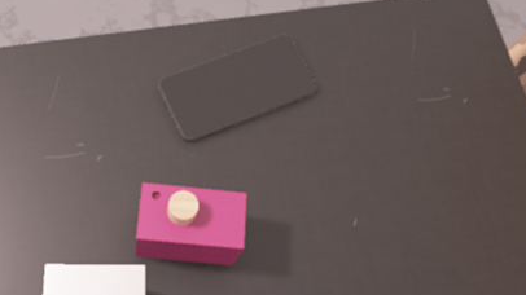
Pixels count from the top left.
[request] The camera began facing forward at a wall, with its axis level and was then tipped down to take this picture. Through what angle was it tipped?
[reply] 66 degrees
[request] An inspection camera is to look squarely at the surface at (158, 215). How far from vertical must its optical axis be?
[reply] 0 degrees
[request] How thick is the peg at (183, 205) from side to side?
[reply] 0.9 inches
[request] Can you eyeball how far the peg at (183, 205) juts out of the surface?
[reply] 0.7 inches
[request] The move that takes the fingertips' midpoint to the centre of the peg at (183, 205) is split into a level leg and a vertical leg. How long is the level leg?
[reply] 5.7 inches
